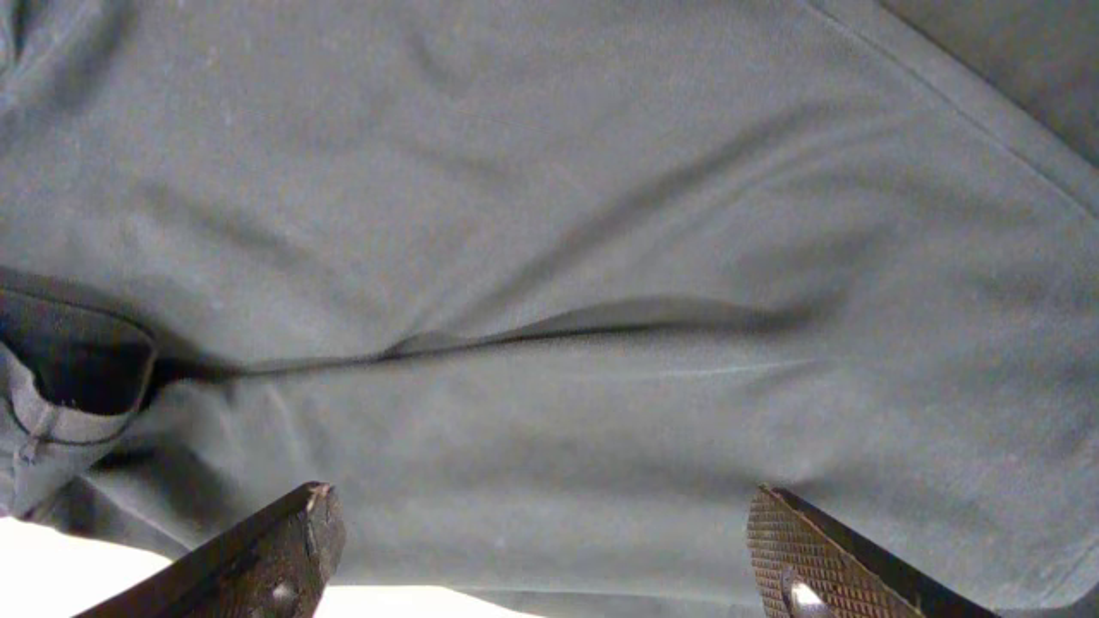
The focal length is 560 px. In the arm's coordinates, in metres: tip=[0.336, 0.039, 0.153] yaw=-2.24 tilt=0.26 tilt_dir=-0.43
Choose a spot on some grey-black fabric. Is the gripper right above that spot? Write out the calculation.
Grey-black fabric: at (558, 266)
Where the gripper would land: (568, 321)
Offset right in the image ≈ -0.005 m
Offset up in the image ≈ 0.025 m
Image right, in the arm's axes = (cos(yaw), sin(yaw)) = (cos(-2.24), sin(-2.24)) = (-0.620, -0.784)
Image up, in the arm's axes = (-sin(yaw), cos(yaw)) = (0.784, -0.620)
Move = offset right × image right + offset up × image up = -0.005 × (-0.620, -0.784) + 0.025 × (0.784, -0.620) = (0.023, -0.012) m
Goal = tip + move = (0.336, 0.039) + (0.023, -0.012) = (0.359, 0.027) m
Distance to move = √(0.023² + (-0.012)²) = 0.026 m
Lined up (within 0.02 m)? 0.026 ≥ 0.02, so no
